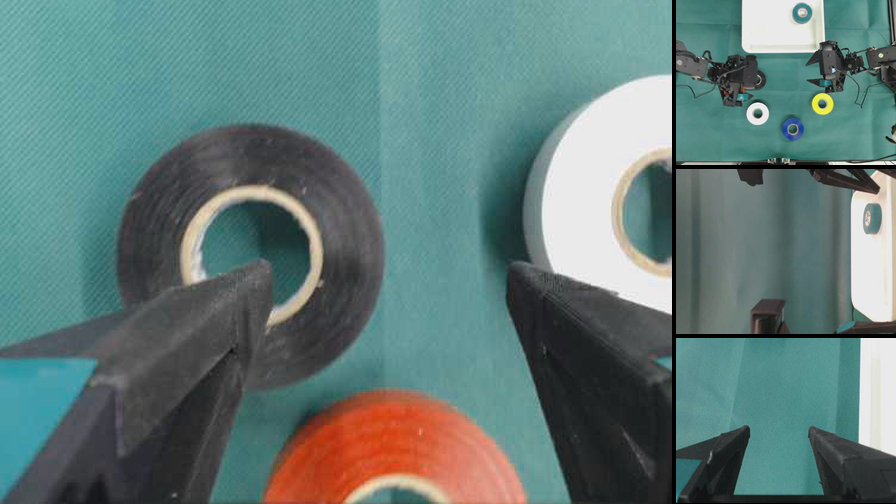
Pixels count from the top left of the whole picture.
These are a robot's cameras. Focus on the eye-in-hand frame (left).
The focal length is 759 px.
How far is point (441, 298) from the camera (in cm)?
22.3
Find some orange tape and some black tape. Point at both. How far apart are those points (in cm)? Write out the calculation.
Orange tape: at (398, 450), depth ≈ 20.1 cm
Black tape: at (346, 218), depth ≈ 20.0 cm
Offset in the image plane ≈ 6.3 cm
Depth offset = 20.1 − 20.0 = 0.1 cm
Total distance = √(offset in the image plane² + depth offset²) = √(6.3² + 0.1²) = 6.3 cm
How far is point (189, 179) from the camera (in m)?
0.196
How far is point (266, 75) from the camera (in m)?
0.217
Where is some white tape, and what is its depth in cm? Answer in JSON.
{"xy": [583, 193], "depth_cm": 20.7}
